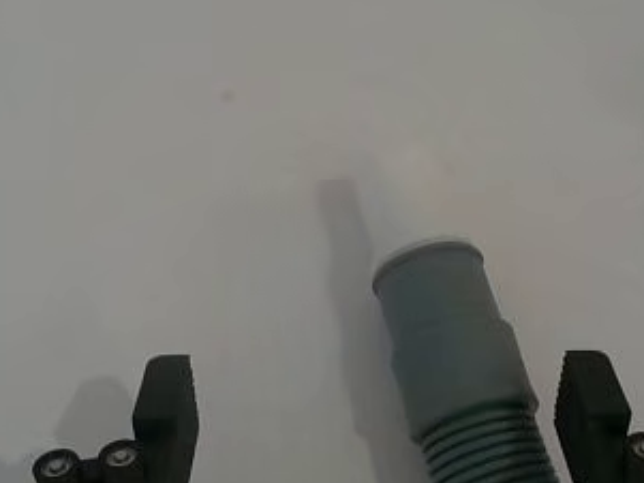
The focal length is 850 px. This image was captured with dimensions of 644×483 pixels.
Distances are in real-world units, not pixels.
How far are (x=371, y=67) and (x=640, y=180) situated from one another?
3.19 inches

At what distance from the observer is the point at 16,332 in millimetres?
200

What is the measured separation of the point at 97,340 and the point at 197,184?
49mm

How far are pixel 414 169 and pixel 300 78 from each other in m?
0.043

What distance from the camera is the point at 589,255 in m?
0.213

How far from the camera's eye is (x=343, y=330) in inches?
7.97

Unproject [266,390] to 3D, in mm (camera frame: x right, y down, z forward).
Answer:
(-13, 35, 196)

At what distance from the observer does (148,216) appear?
217 millimetres

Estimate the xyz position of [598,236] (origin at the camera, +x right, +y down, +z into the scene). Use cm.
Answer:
(7.1, -0.1, 21.6)

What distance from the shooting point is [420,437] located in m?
0.170

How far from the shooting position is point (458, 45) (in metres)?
0.248

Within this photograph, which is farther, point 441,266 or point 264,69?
point 264,69

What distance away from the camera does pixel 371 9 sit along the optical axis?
25.4 centimetres

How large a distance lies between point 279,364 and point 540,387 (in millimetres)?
61

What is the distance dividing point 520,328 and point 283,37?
11.0cm

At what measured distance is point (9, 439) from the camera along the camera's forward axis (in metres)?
0.187

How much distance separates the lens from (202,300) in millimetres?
206

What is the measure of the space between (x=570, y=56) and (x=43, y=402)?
0.172m

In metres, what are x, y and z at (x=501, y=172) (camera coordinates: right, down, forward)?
(0.048, -0.018, 0.226)
